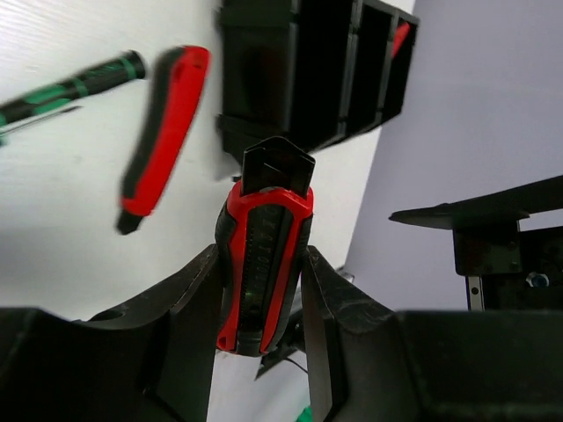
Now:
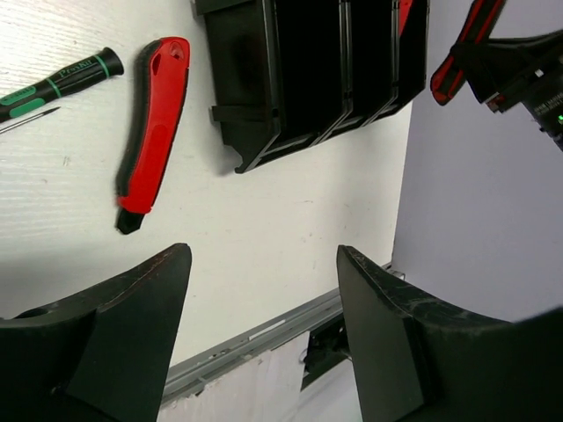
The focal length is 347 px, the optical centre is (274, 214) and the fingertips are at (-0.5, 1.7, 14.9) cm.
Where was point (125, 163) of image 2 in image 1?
[135, 166]
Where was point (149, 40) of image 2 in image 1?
[170, 45]
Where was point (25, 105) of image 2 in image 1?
[50, 103]
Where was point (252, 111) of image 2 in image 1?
[261, 128]
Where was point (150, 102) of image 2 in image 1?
[167, 108]
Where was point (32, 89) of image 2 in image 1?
[61, 88]
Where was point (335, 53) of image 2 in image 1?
[338, 81]
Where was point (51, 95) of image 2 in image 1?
[76, 95]
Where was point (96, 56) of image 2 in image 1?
[123, 58]
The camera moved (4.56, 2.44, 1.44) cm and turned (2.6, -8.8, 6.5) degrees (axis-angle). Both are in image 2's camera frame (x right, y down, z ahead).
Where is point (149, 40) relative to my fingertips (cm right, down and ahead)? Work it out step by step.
Match in image 1: (170, 45)
Lens distortion: small
Corrected for the turn = (170, 45) rotated by (-2.6, 8.8, -6.5) degrees = (211, 79)
Disparity in x = 211 - 149 = 62 px
Pixels from centre = 211 - 274 = -63 px
Depth = (focal length × move right - pixels from centre × move ahead) / disparity = (347 × 4.56 - (-63) × 1.44) / 62 = (1582.32 - (-90.72)) / 62 = 1673.04 / 62 = 27.0 cm
Right of the camera ≈ -9.9 cm
Down from the camera ≈ -13.7 cm
Offset = (right, down, depth) - fingertips = (-9.9, -13.7, 27.0) - (-0.5, 1.7, 14.9) = (-9.4, -15.4, 12.1) cm
Between the fingers? no
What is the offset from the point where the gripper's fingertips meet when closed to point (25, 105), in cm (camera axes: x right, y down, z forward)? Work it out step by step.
Match in image 1: (50, 103)
Lens distortion: small
Corrected for the turn = (50, 103) rotated by (-2.6, 8.8, -6.5) degrees = (112, 149)
Disparity in x = 112 - 25 = 87 px
Pixels from centre = 112 - 274 = -162 px
Depth = (focal length × move right - pixels from centre × move ahead) / disparity = (347 × 4.56 - (-162) × 1.44) / 87 = (1582.32 - (-233.28)) / 87 = 1815.6 / 87 = 20.9 cm
Right of the camera ≈ -15.3 cm
Down from the camera ≈ -6.7 cm
Offset = (right, down, depth) - fingertips = (-15.3, -6.7, 20.9) - (-0.5, 1.7, 14.9) = (-14.8, -8.4, 6.0) cm
Between the fingers? no
